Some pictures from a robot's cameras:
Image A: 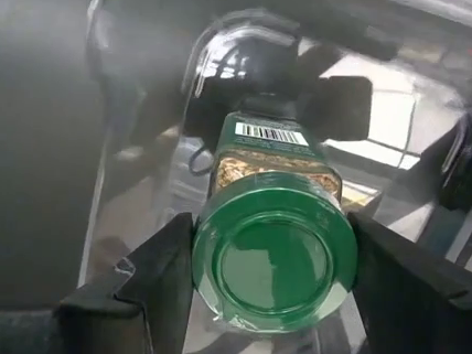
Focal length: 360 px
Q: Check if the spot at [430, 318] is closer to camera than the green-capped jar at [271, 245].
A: yep
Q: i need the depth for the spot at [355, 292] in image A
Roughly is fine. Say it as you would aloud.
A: ninety-five millimetres
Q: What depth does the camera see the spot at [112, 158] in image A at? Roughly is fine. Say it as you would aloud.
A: two hundred twenty-three millimetres
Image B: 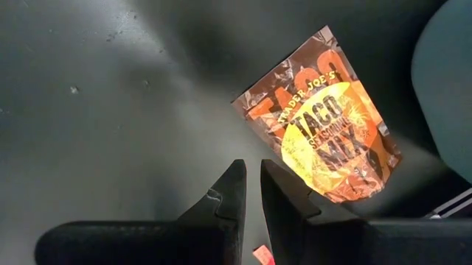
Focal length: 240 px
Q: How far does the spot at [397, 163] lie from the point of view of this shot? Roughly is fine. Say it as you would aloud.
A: two hundred thirteen millimetres
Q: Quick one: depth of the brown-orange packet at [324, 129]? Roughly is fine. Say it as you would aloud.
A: one hundred eighty-seven millimetres
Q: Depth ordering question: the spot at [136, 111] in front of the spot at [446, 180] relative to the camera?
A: yep
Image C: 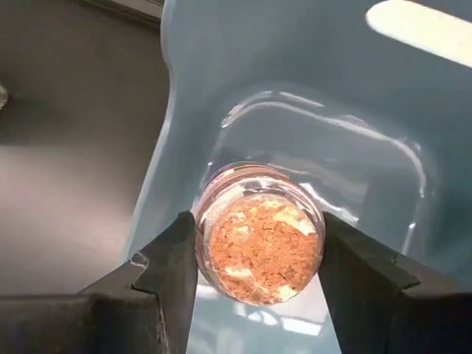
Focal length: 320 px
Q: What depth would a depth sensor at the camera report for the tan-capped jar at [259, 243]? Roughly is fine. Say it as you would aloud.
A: ninety-two millimetres
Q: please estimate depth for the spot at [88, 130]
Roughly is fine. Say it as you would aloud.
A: two hundred four millimetres
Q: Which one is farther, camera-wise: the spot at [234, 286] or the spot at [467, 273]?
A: the spot at [467, 273]
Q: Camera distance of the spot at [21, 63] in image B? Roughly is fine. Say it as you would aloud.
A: one hundred fifty-one millimetres
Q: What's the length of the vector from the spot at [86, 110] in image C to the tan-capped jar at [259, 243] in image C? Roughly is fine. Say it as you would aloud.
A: one hundred sixty-four millimetres
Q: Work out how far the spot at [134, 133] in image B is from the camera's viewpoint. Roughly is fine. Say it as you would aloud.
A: one hundred seventy-nine millimetres
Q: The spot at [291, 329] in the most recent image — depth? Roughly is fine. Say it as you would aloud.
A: two hundred five millimetres
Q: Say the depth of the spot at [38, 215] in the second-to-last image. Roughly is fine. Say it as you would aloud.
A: one hundred ninety-eight millimetres
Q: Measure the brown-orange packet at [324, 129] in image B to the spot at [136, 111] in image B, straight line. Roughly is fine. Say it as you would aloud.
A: one hundred forty-two millimetres
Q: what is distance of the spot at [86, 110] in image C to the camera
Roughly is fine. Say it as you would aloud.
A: two hundred four millimetres
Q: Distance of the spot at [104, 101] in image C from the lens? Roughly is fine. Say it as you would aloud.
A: two hundred four millimetres
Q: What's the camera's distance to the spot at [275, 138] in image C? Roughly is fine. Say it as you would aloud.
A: two hundred six millimetres
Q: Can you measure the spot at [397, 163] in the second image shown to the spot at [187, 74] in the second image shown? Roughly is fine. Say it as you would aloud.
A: one hundred ninety-six millimetres
